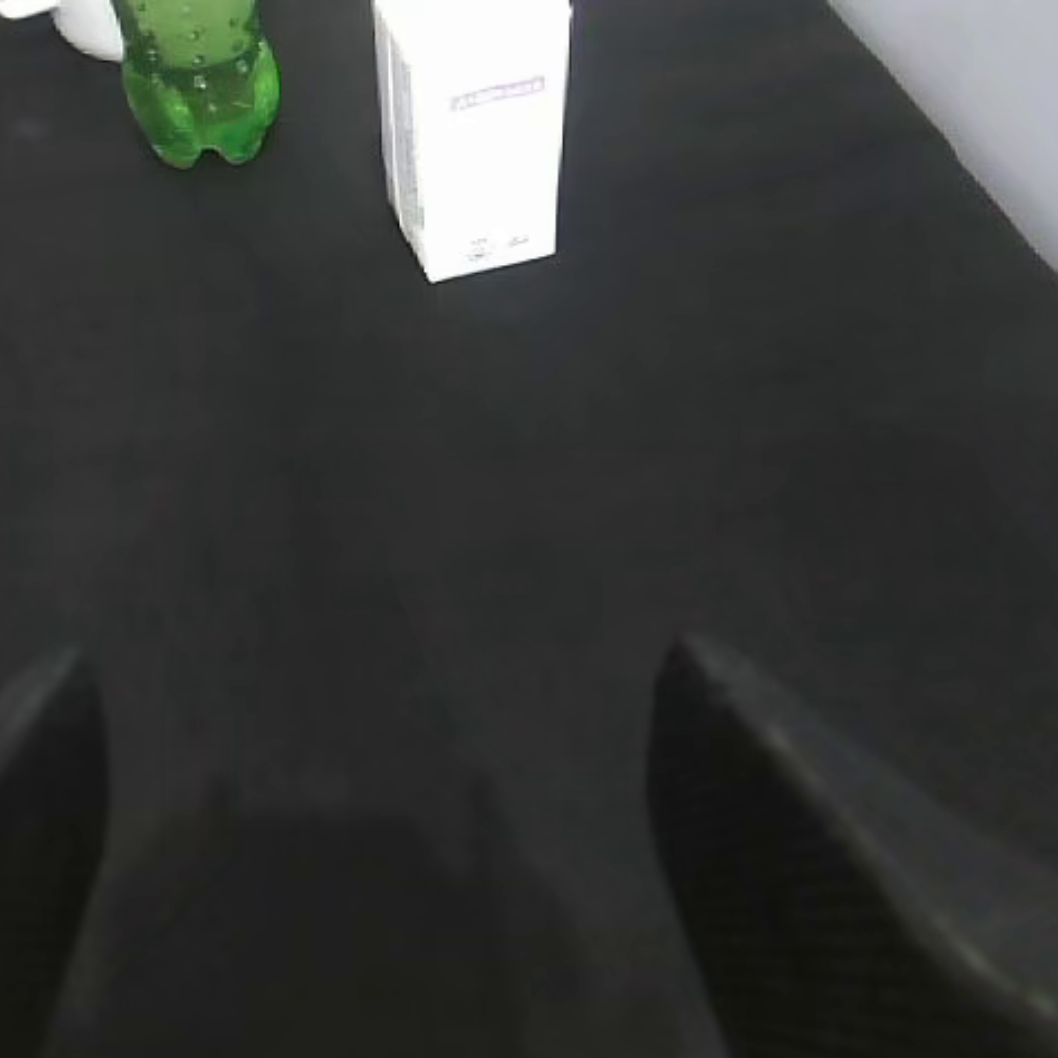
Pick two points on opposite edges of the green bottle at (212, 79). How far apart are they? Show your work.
Physical span ≈ 5.7 cm
Opposite edges: (126, 85), (277, 75)
Apparent span = √((277 − 126)² + (85 − 75)²) = 151 px
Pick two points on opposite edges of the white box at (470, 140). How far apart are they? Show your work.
Physical span ≈ 5.8 cm
Opposite edges: (385, 140), (561, 140)
Apparent span = 561 − 385 = 176 px
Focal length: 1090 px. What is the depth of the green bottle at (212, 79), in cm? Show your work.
Depth = focal length × physical span / apparent span = 1090 × 5.7 / 151 = 41.1 cm
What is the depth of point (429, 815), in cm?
27.0
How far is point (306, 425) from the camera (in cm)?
34.6
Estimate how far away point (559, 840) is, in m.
0.27
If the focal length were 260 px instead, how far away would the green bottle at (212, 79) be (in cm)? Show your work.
Depth = focal length × physical span / apparent span = 260 × 5.7 / 151 = 9.8 cm
